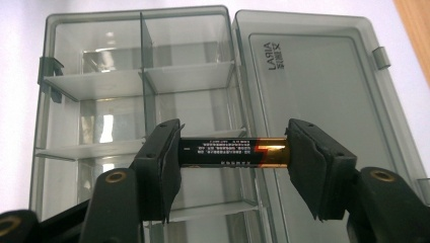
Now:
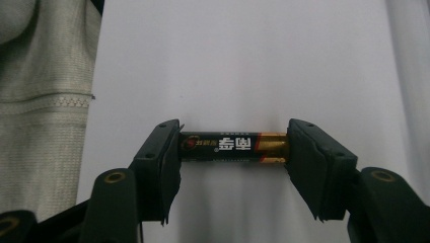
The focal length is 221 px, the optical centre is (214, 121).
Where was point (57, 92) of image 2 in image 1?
out of view
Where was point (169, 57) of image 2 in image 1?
out of view
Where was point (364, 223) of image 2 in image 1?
on the gripper
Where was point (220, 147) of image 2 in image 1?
moved
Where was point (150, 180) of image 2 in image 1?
on the gripper
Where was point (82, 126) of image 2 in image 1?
out of view
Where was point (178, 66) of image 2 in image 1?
out of view
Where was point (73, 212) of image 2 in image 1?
on the gripper
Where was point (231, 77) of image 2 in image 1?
out of view
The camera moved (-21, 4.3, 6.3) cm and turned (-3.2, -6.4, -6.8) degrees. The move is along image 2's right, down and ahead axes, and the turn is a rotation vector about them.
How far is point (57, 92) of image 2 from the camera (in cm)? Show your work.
In image 1: out of view, so can't triangulate
Depth ≈ 13.1 cm
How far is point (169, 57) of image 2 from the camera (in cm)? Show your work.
In image 1: out of view, so can't triangulate
Depth ≈ 12.4 cm
